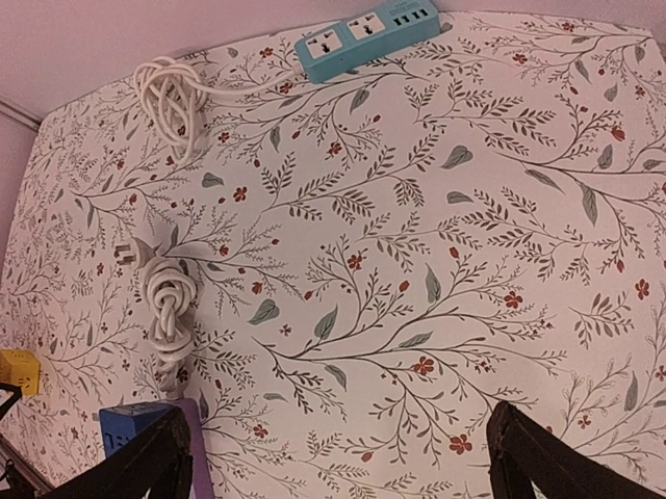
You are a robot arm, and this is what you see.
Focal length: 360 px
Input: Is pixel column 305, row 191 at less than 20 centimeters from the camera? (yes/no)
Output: no
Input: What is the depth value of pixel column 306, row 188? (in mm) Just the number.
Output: 336
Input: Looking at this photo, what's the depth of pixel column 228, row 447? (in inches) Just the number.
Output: 11.9
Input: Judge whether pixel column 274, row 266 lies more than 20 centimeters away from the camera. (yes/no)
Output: yes
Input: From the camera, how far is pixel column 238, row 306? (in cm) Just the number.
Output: 33.1
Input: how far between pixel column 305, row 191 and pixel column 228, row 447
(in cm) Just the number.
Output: 26.5
